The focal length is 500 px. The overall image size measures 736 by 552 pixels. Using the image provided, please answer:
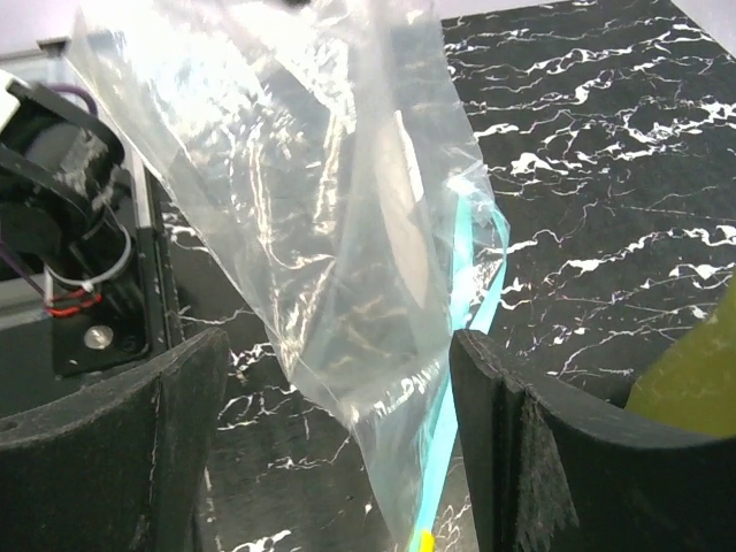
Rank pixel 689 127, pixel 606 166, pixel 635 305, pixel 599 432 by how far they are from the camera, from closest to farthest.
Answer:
pixel 599 432, pixel 635 305, pixel 606 166, pixel 689 127

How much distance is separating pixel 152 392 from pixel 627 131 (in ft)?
1.883

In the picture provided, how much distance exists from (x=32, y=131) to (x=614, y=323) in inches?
17.32

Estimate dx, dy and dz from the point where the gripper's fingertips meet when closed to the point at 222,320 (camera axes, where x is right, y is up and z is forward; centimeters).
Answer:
(-10.6, -1.6, 24.5)

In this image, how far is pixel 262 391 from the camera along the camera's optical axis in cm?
36.5

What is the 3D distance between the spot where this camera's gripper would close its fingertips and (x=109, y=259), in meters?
0.291

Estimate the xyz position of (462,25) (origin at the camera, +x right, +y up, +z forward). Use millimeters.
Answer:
(119, 314, 627)

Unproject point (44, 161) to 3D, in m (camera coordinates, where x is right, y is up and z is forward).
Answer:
(-0.193, 0.068, 0.295)

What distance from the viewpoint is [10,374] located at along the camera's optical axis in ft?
1.187

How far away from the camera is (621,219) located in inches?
18.54

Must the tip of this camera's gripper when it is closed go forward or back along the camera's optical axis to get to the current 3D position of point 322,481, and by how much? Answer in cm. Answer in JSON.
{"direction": "forward", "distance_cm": 18.5}

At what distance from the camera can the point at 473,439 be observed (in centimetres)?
12.7

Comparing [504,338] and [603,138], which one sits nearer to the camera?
[504,338]

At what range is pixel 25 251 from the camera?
327 millimetres

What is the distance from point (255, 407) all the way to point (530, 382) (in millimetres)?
294

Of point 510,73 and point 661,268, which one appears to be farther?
point 510,73

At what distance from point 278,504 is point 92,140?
26.6 centimetres

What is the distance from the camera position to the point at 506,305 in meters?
0.414

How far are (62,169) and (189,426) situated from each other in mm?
253

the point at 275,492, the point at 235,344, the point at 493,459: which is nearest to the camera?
the point at 493,459

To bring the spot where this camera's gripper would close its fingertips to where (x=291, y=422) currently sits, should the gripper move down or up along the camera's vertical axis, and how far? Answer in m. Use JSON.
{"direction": "down", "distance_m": 0.086}

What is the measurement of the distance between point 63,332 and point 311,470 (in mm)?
217

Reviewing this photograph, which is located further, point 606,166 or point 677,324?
point 606,166

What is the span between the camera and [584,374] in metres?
0.384

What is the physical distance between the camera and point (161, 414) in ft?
0.331

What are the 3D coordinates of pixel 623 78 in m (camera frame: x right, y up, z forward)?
(0.302, 0.233, 0.588)

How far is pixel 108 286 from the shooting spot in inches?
15.27
